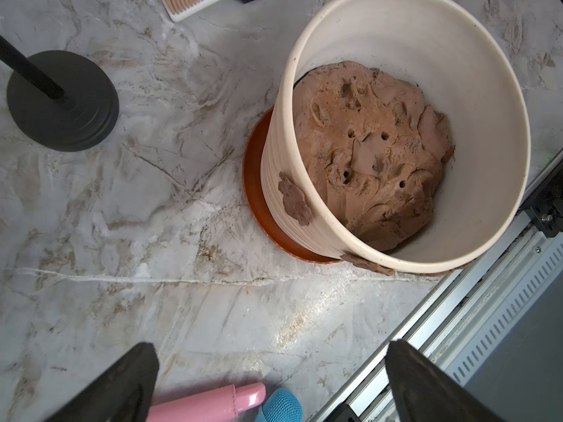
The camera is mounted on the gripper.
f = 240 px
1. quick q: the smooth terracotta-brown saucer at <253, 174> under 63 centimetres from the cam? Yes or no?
Yes.
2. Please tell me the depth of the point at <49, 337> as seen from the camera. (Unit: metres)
0.253
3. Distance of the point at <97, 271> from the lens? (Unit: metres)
0.271
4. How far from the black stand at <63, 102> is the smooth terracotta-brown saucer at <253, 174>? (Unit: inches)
9.2
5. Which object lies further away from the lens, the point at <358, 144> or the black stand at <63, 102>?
black stand at <63, 102>
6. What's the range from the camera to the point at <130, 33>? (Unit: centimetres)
31.3
